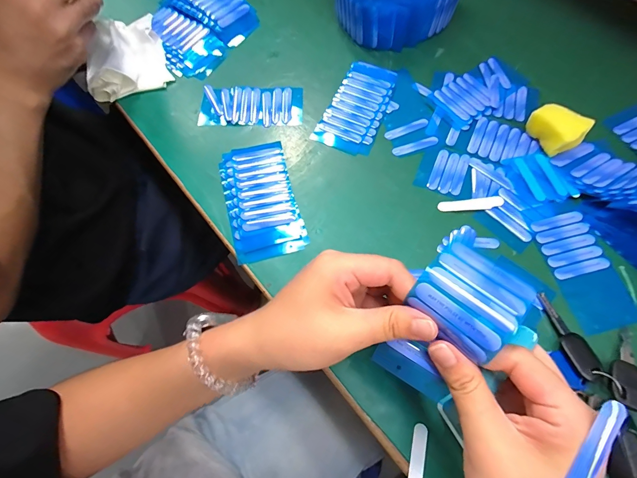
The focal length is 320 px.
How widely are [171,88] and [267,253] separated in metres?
0.254

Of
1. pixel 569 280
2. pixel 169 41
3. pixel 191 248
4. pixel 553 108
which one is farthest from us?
pixel 191 248

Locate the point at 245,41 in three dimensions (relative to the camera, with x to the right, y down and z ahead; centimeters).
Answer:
(-9.5, -25.7, 41.7)

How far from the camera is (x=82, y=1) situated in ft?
0.992

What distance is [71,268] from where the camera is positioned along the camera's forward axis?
462 millimetres

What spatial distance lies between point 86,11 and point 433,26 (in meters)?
0.379

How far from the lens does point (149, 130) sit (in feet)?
1.235

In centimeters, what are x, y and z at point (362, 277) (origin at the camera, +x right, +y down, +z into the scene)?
(2.7, 2.4, 19.5)

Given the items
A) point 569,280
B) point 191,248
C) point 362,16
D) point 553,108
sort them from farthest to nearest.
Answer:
point 191,248 > point 362,16 > point 553,108 > point 569,280

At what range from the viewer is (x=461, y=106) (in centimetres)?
36.3

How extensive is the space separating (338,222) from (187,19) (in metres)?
0.349

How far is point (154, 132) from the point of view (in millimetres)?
377

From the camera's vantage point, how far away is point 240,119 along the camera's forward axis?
372mm

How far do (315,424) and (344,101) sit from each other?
1.268 feet

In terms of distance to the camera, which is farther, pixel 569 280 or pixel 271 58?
pixel 271 58

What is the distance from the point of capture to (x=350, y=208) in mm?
326

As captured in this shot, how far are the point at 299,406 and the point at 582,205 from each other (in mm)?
379

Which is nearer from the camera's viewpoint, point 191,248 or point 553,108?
point 553,108

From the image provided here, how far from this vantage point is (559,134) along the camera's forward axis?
31.7 centimetres

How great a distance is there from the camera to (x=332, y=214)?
0.323 metres

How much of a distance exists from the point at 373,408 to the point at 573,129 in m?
0.323

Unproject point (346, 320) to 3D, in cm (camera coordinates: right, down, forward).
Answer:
(1.7, 4.9, 19.3)

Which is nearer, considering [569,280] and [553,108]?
[569,280]
